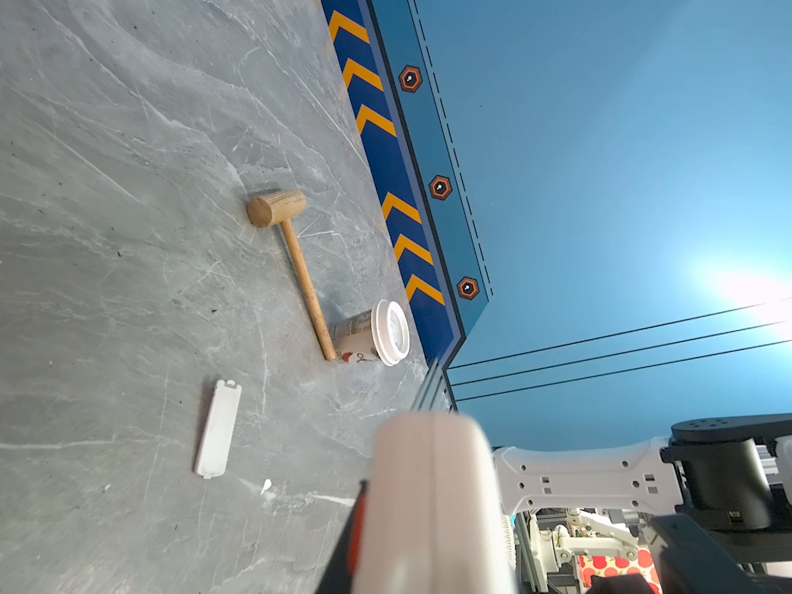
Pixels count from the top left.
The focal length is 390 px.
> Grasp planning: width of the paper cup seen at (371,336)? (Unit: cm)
Approx. 8.8 cm
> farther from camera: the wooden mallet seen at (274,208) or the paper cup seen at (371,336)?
The paper cup
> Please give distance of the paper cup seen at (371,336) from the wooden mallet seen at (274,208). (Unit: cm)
Approx. 16.2 cm
